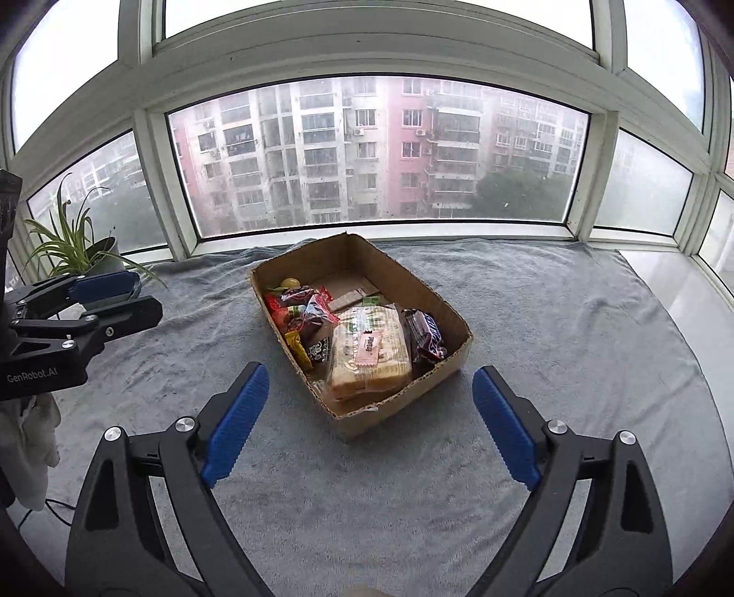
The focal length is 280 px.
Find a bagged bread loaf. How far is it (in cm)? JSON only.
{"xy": [370, 359], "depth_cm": 26.6}
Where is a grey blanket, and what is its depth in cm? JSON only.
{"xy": [408, 509], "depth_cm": 19.0}
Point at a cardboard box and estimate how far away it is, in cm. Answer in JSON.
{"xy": [340, 262], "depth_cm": 43.8}
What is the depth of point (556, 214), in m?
0.526
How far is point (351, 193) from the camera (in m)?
0.488
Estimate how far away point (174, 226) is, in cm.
43.9
